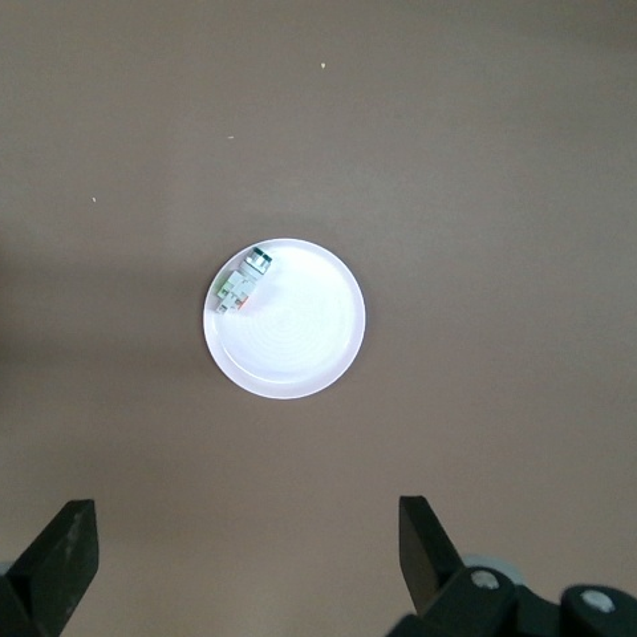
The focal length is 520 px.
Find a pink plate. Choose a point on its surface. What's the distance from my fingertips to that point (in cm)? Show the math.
Where the fingertips would meet: at (247, 507), depth ≈ 16.4 cm
Pink plate: at (299, 337), depth ≈ 60.4 cm
Ahead = object depth - fingertip depth = 60.4 - 16.4 = 44.0 cm
Right of the fingertips ≈ 3.2 cm
Down from the fingertips ≈ -4.0 cm
Total distance = sqrt(ahead^2 + right^2 + down^2) = sqrt(44.0^2 + 3.2^2 + (-4.0)^2) = 44.3 cm
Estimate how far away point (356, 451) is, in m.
0.630
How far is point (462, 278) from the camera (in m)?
0.606
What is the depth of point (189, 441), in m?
0.618
